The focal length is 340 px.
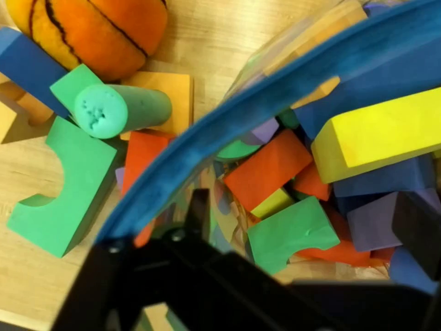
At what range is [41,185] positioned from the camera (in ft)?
1.421

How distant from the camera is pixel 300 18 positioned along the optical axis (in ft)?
1.162

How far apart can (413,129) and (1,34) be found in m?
0.337

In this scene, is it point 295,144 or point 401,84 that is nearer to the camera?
point 401,84

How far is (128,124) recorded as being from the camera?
0.248 m

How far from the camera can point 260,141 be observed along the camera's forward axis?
0.271 metres

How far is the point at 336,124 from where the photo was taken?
218 millimetres

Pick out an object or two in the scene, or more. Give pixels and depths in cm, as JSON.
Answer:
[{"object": "blue block", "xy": [387, 176], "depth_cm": 26.2}, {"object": "long yellow block", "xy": [433, 120], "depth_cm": 21.4}]

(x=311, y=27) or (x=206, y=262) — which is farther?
(x=311, y=27)

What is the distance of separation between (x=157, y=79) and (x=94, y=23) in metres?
0.090

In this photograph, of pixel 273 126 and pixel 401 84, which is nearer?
pixel 401 84

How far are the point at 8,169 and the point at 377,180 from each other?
0.425 m

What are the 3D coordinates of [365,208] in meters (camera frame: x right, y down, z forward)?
(0.123, 0.036, 0.280)

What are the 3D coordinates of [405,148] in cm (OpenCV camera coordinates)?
(12.1, -1.1, 21.4)

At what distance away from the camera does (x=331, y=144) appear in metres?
0.232

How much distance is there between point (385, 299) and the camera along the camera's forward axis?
8.6cm

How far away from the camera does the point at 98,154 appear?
371mm
